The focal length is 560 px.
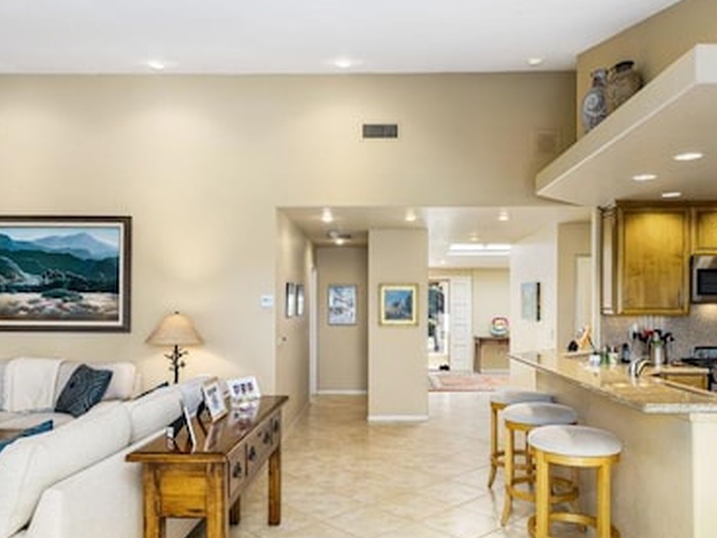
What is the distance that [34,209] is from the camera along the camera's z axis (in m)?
5.47

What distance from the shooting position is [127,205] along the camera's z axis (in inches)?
216

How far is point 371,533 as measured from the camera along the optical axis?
3.43 m

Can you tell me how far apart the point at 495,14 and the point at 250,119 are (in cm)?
255

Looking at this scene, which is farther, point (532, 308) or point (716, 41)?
point (532, 308)

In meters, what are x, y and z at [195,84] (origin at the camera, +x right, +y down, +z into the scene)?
(-1.58, -1.78, 5.50)

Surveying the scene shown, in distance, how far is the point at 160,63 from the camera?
506cm

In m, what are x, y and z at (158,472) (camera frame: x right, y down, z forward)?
(-0.86, 0.88, 2.38)

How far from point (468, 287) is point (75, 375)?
29.6ft

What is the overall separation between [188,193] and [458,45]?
2860 millimetres

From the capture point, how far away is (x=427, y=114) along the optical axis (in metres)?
5.47

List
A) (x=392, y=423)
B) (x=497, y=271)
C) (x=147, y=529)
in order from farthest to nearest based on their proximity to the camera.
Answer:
(x=497, y=271) > (x=392, y=423) > (x=147, y=529)

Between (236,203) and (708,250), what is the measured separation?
4.45 m

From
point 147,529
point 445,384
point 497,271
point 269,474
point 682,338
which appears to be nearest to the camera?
point 147,529

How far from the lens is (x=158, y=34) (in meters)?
4.39

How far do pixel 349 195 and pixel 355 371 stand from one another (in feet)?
13.4

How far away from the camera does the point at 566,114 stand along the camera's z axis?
5389 millimetres

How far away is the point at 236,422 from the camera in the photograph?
288 cm

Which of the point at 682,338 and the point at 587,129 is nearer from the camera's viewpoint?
the point at 587,129

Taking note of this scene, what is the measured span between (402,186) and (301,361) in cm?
306

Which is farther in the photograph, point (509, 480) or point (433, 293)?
point (433, 293)

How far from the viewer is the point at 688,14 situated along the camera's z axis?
332 centimetres

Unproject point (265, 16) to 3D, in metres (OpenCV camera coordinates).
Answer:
(-0.65, -1.78, 4.03)
